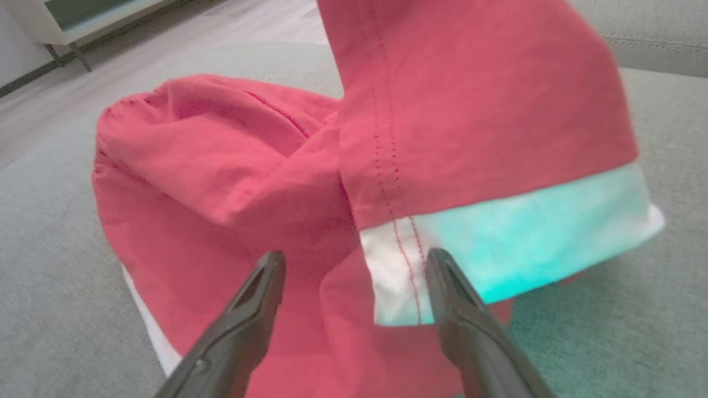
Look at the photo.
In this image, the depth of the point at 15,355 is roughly 17.9 centimetres.
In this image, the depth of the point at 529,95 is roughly 9.6 centimetres.
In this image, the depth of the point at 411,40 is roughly 11.4 centimetres.
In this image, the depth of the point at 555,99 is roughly 9.5 centimetres.
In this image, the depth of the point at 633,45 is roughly 40.8 centimetres.
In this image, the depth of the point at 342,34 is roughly 12.1 centimetres.
